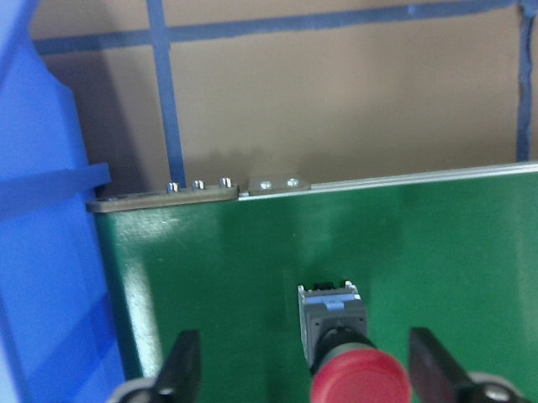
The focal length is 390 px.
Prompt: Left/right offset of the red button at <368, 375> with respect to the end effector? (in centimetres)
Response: 3.0 right

